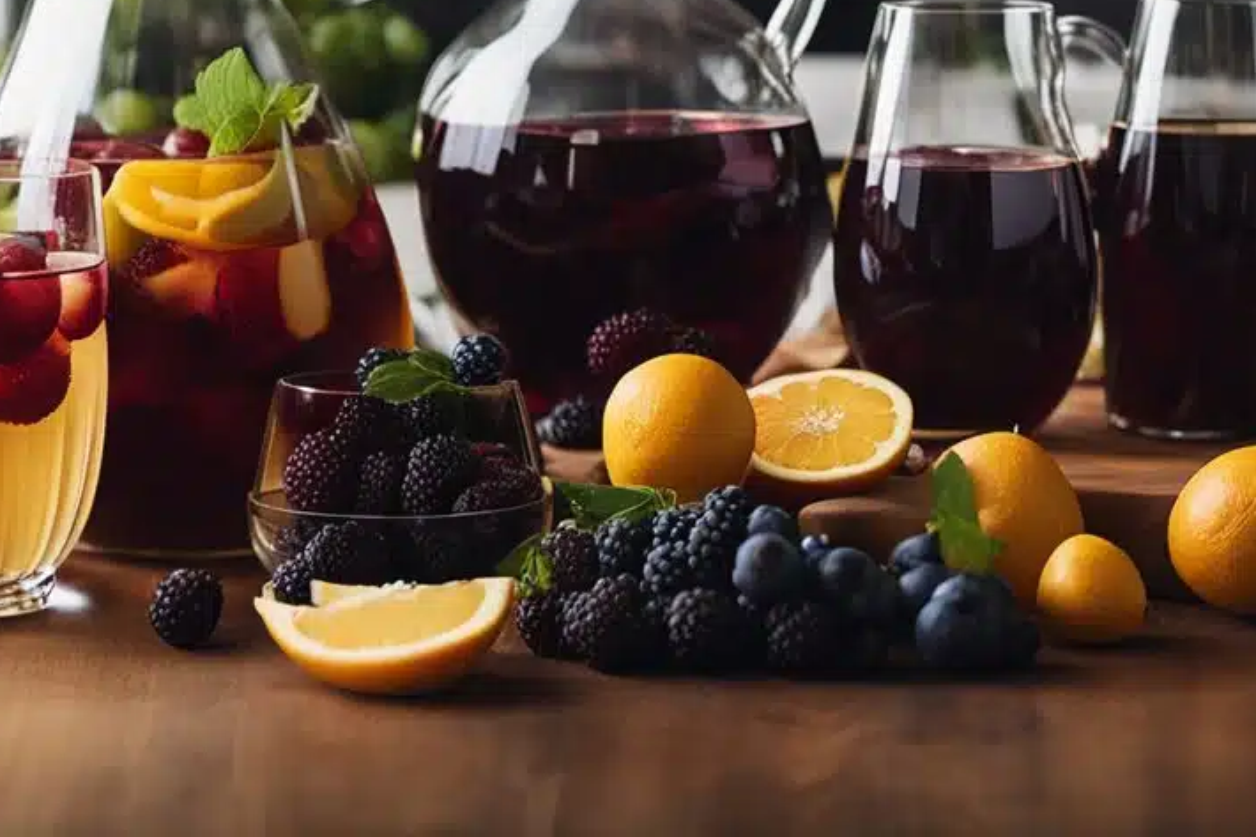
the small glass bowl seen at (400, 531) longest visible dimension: 0.079 metres
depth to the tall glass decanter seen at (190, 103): 1.240 metres
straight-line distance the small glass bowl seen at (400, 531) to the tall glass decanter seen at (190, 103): 0.168 metres
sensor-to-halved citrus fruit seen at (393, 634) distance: 1.093 metres
